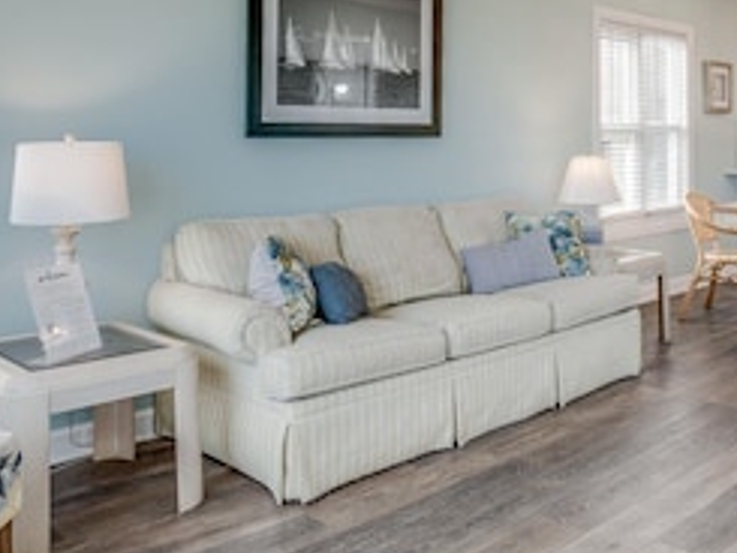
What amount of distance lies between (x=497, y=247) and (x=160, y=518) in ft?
6.33

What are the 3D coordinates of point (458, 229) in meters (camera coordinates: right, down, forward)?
(0.47, -0.25, 4.32)

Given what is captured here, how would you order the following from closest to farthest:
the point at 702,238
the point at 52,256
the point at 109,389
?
the point at 109,389 → the point at 52,256 → the point at 702,238

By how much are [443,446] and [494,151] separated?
6.80ft

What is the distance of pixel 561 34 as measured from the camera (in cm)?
522

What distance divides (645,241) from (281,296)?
3552mm

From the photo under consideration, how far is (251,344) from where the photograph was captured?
3.12 m

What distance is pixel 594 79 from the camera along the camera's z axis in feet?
17.9

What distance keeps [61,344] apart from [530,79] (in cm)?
317

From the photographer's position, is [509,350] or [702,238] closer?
[509,350]

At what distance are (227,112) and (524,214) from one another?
1.67 meters

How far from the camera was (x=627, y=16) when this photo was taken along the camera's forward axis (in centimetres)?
566

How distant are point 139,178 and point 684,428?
2468 millimetres

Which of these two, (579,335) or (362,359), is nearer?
(362,359)

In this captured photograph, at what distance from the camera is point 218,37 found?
148 inches

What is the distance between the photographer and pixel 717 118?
21.8ft

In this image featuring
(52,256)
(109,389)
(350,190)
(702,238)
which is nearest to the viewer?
(109,389)

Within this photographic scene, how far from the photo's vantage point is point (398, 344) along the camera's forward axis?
10.8 feet

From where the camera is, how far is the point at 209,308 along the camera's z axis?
130 inches

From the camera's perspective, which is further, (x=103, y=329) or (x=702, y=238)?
(x=702, y=238)

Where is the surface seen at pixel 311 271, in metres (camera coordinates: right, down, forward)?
(-0.21, -0.04, 3.60)

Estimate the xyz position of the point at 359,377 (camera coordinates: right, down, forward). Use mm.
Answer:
(-8, 337, 3183)

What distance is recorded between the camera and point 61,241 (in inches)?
125
